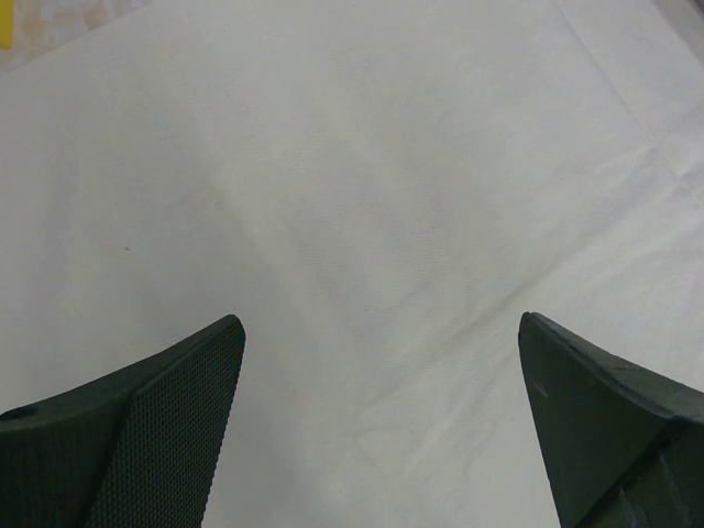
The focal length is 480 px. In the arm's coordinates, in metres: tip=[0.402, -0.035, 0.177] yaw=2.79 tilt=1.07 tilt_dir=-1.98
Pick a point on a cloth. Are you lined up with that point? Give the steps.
Cloth: at (374, 175)
Where the gripper would land if lowered straight down: (356, 343)
Gap right in the picture ≈ 0.010 m
Gap up in the picture ≈ 0.110 m
Picture right, in the arm's axes = (cos(yaw), sin(yaw)) = (cos(2.79), sin(2.79)) = (-0.939, 0.344)
Picture up, in the arm's axes = (-sin(yaw), cos(yaw)) = (-0.344, -0.939)
Move = gap right × picture right + gap up × picture up = 0.010 × (-0.939, 0.344) + 0.110 × (-0.344, -0.939) = (-0.047, -0.100) m
Goal = tip + move = (0.402, -0.035) + (-0.047, -0.100) = (0.355, -0.135) m
Length of the move = √((-0.047)² + (-0.100)²) = 0.110 m
Lined up (within 0.02 m)? 0.110 ≥ 0.02, so no
